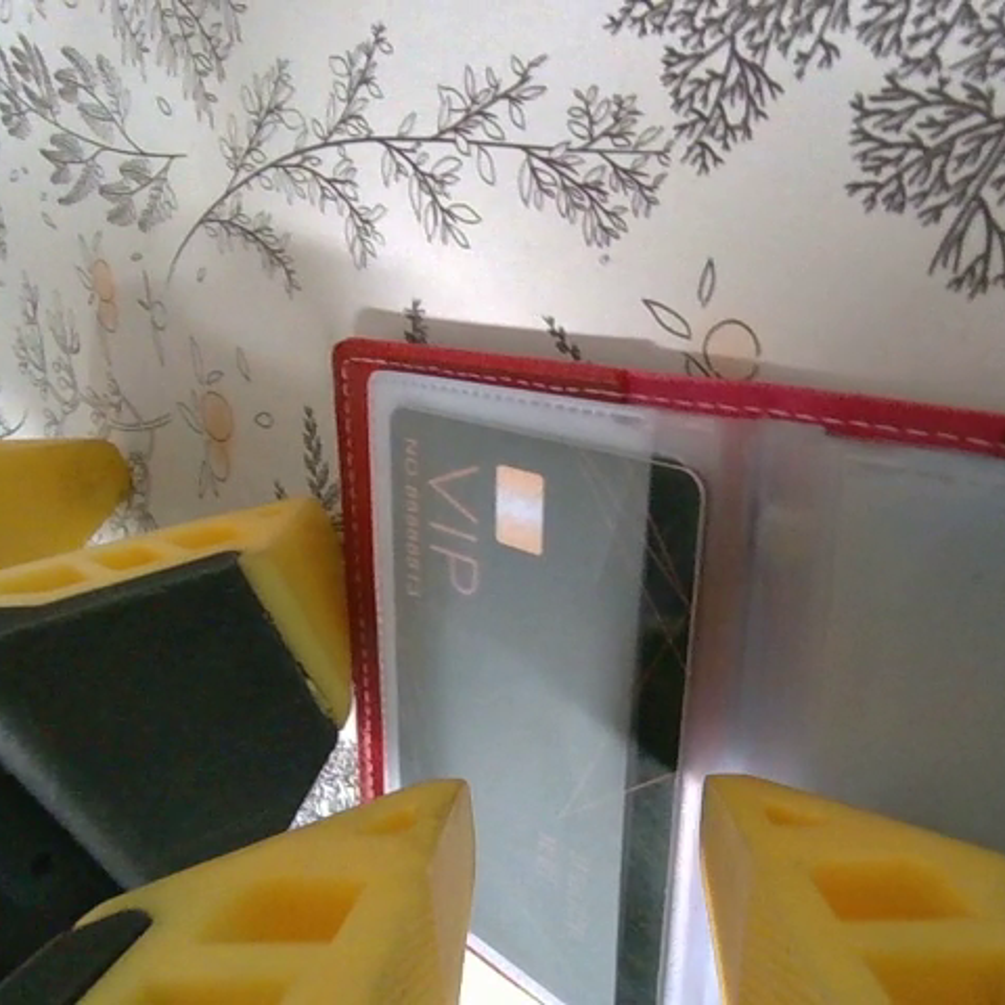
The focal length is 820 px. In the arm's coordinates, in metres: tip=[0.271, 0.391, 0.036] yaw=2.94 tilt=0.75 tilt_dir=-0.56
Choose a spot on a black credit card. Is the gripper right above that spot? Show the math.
Black credit card: at (528, 650)
Where the gripper would land: (674, 754)
Error right in the image ≈ -0.025 m
Error up in the image ≈ 0.008 m
Image right, in the arm's axes = (cos(yaw), sin(yaw)) = (cos(2.94), sin(2.94)) = (-0.980, 0.200)
Image up, in the arm's axes = (-sin(yaw), cos(yaw)) = (-0.200, -0.980)
Move = error right × image right + error up × image up = -0.025 × (-0.980, 0.200) + 0.008 × (-0.200, -0.980) = (0.023, -0.013) m
New position = tip + move = (0.271, 0.391) + (0.023, -0.013) = (0.294, 0.378) m
Distance to move = √(0.023² + (-0.013)²) = 0.026 m
Lined up (within 0.02 m)? 0.026 ≥ 0.02, so no
